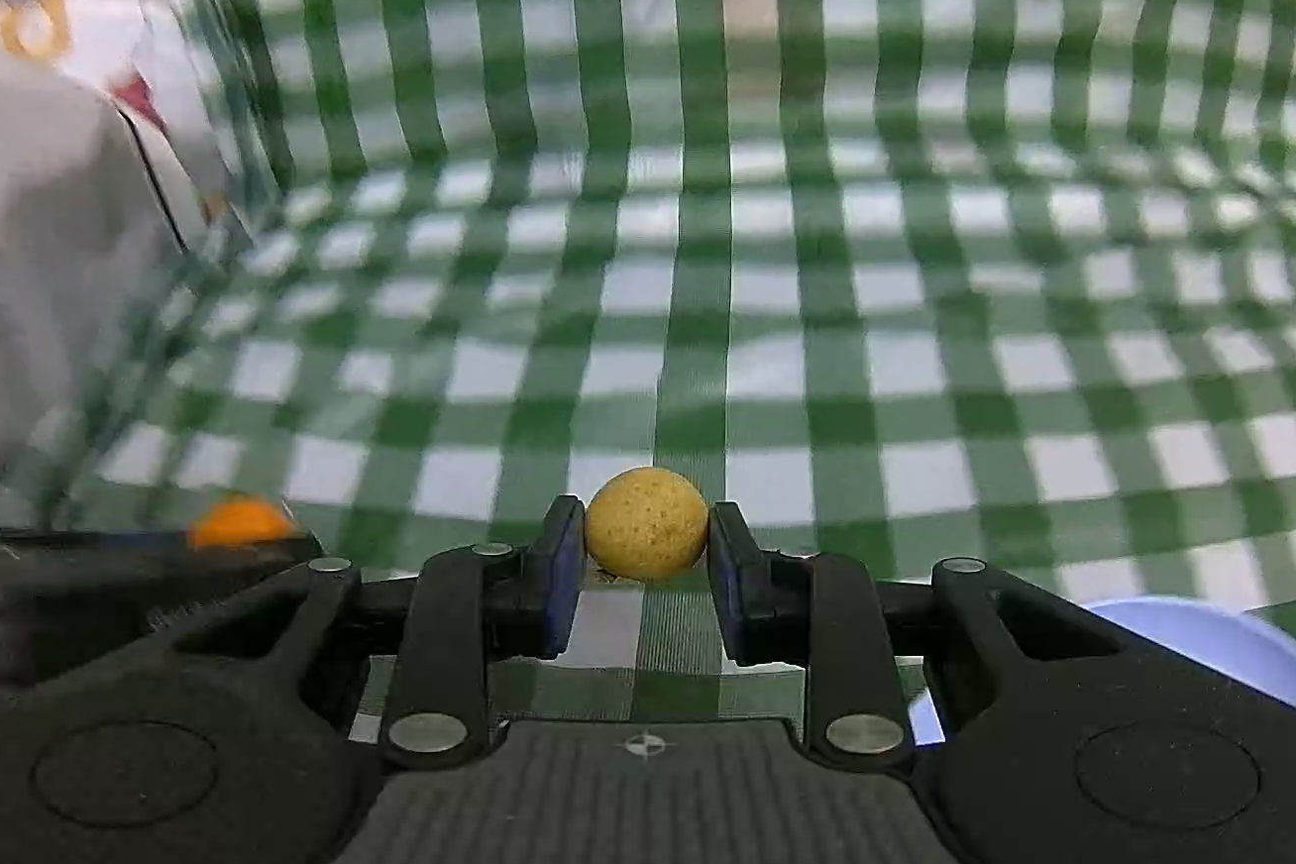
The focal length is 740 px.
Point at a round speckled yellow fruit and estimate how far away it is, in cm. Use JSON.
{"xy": [645, 518], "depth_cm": 13.0}
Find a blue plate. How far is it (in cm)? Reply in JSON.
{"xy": [1240, 648], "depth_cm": 17.3}
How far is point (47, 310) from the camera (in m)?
0.298
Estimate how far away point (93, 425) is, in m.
0.310
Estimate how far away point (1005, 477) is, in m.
0.263
